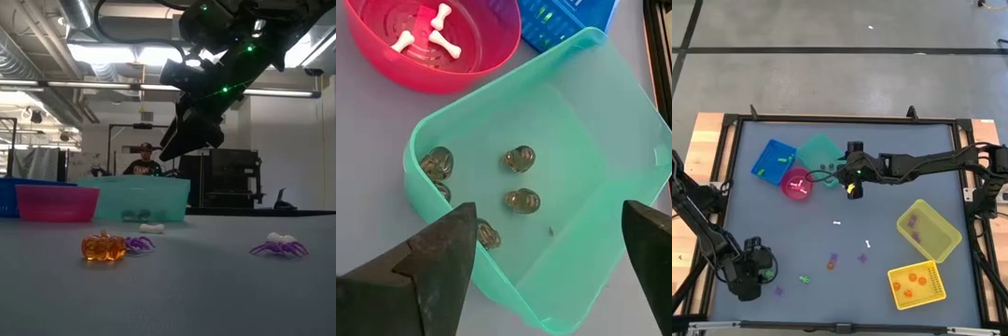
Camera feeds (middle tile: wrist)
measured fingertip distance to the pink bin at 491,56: 6.4 inches
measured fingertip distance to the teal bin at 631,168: 7.4 inches
